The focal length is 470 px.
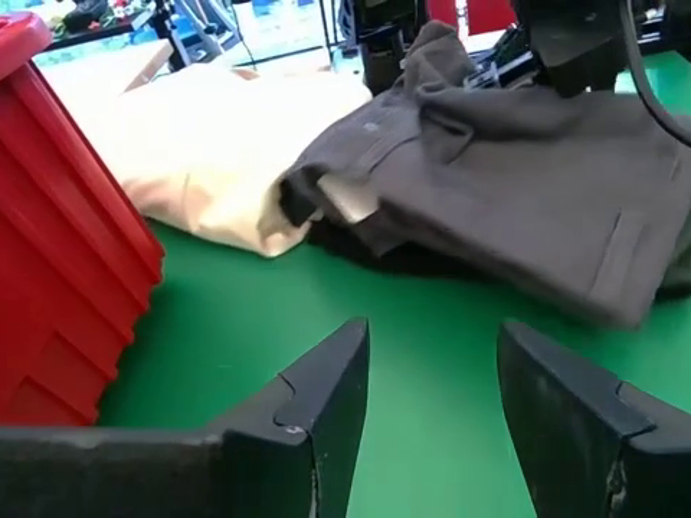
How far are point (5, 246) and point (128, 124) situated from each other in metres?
0.304

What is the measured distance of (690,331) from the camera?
286 mm

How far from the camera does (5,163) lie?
284mm

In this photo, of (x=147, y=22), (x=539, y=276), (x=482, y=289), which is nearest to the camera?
(x=539, y=276)

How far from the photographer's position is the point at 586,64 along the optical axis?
282mm

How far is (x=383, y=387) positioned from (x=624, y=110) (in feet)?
0.805

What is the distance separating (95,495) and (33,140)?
0.335 m

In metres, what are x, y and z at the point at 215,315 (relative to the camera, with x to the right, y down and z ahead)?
(-0.110, 0.049, 0.407)

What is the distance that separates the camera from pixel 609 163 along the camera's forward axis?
0.938 feet

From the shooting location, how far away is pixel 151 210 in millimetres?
480

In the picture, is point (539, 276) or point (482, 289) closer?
point (539, 276)

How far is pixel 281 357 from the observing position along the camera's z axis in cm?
35.6

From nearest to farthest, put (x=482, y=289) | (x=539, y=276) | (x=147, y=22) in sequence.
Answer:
(x=539, y=276) < (x=482, y=289) < (x=147, y=22)

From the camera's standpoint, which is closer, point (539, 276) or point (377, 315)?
point (539, 276)

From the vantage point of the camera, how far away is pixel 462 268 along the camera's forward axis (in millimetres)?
376

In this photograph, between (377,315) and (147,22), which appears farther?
(147,22)

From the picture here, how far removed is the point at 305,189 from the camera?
38.6 cm

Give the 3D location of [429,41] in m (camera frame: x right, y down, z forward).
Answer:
(0.076, -0.195, 0.413)

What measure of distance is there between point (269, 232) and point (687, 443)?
0.389m

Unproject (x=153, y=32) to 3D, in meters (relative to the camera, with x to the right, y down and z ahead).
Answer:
(-0.816, -0.969, 2.052)

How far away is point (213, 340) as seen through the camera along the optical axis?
0.386 meters

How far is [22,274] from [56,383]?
0.233 ft
